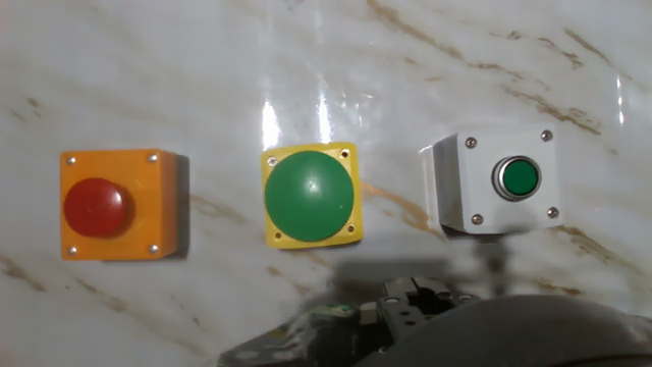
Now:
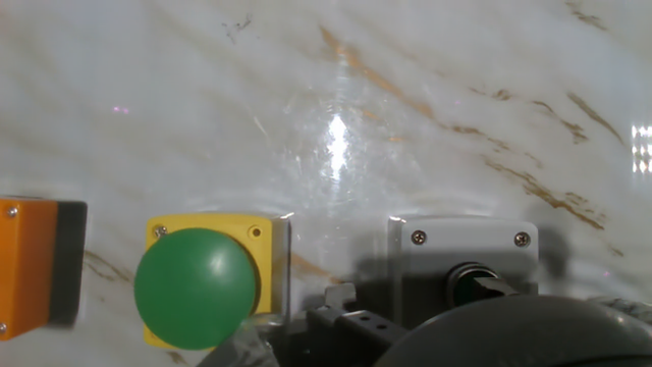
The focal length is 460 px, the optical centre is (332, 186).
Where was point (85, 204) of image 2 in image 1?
[187, 158]
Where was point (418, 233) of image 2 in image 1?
[469, 140]
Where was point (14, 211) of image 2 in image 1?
[154, 157]
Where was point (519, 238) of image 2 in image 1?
[544, 135]
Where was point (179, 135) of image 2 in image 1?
[257, 93]
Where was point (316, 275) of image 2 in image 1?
[379, 195]
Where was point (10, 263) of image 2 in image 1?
[156, 198]
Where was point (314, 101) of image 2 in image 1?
[364, 55]
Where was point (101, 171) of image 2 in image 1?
[197, 129]
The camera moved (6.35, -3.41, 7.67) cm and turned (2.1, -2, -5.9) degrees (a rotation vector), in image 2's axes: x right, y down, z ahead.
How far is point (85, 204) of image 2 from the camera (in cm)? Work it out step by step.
Same point in image 1: (187, 158)
Lens distortion: small
Without the rotation = (187, 158) rotated by (-2.1, 2, 5.9) degrees = (207, 161)
Disparity in x = 207 - 85 = 122 px
Pixels from centre = 207 - 332 = -125 px
Depth = (focal length * move right - pixels from centre * move ahead) / disparity = (460 * 6.35 - (-125) * 7.67) / 122 = (2921 - (-958.75)) / 122 = 3879.75 / 122 = 31.8 cm
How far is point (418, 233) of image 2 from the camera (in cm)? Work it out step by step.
Same point in image 1: (469, 140)
Lens distortion: small
Without the rotation = (469, 140) rotated by (-2.1, 2, 5.9) degrees = (489, 172)
Disparity in x = 489 - 418 = 71 px
Pixels from centre = 489 - 332 = 157 px
Depth = (focal length * move right - pixels from centre * move ahead) / disparity = (460 * 6.35 - 157 * 7.67) / 71 = (2921 - 1204.19) / 71 = 1716.81 / 71 = 24.2 cm
